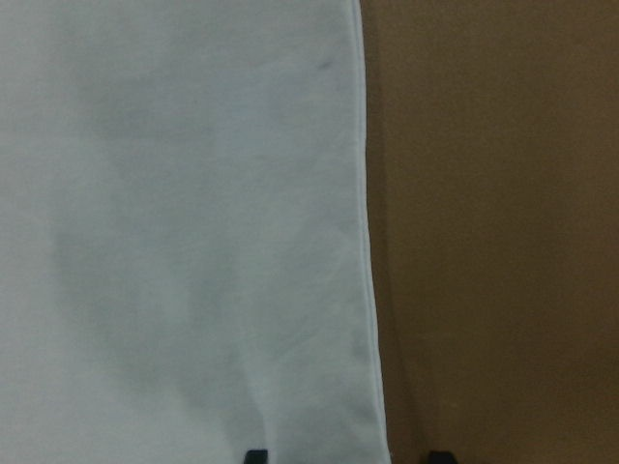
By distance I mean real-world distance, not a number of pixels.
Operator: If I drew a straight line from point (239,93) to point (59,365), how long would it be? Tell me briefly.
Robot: Roughly 115 millimetres.
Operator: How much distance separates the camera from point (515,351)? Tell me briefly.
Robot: 150 millimetres, roughly.
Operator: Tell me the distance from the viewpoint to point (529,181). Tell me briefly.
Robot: 149 millimetres, roughly.
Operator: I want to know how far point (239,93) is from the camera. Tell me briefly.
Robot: It's about 153 millimetres away.
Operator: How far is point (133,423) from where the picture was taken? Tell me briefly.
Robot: Roughly 157 millimetres.
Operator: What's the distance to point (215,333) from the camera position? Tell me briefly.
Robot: 155 millimetres.
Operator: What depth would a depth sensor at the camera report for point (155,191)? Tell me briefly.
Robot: Maybe 155 millimetres.
